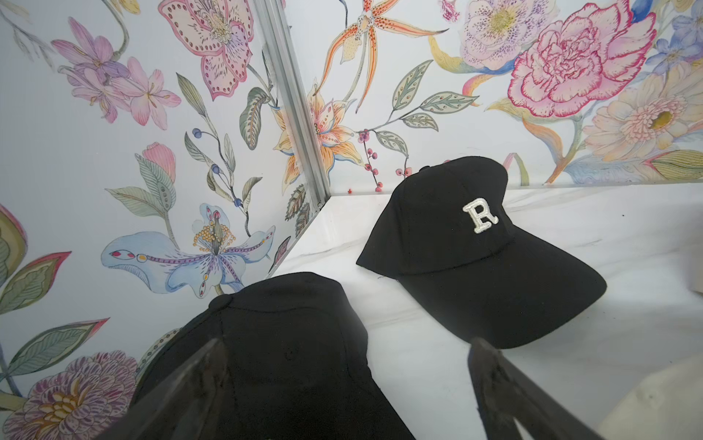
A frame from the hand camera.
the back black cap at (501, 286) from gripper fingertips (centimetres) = 19.2
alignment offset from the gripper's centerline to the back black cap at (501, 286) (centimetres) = 14.1 to the right; 6.9 down
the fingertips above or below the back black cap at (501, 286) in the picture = below
